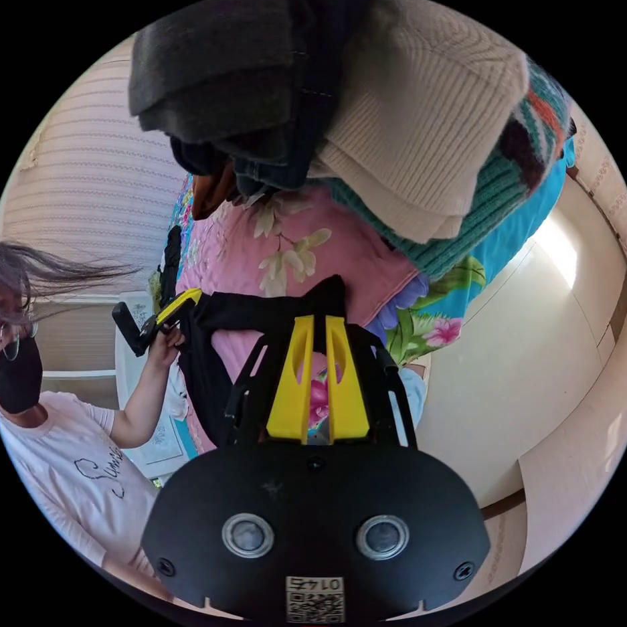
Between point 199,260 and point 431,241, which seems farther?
point 199,260

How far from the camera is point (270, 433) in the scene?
0.057 m

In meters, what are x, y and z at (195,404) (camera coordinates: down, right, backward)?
(0.370, -0.490, -0.628)

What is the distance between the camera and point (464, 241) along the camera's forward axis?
92 millimetres

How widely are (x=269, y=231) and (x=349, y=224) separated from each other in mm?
173

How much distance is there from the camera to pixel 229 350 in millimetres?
415

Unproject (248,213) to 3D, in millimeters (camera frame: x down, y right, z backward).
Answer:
(-237, -154, -393)

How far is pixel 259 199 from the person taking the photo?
36.7 centimetres

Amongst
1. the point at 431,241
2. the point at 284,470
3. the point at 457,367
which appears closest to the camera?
the point at 284,470

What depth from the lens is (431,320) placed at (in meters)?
0.203

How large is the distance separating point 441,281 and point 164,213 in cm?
209.8

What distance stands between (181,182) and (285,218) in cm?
174.1

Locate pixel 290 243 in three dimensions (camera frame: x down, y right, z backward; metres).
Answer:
(-0.115, -0.039, -0.293)

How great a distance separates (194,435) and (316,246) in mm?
1136

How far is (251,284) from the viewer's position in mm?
368

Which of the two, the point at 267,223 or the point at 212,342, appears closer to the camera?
the point at 267,223

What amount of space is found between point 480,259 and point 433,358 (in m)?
0.641

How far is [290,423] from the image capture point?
2.34 inches

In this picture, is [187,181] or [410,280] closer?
[410,280]

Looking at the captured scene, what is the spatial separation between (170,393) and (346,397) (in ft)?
3.554

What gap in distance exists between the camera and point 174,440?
1048 mm

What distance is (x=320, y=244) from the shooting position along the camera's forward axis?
25.0 centimetres

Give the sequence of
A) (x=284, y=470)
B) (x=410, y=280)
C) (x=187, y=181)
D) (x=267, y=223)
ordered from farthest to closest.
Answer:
1. (x=187, y=181)
2. (x=267, y=223)
3. (x=410, y=280)
4. (x=284, y=470)
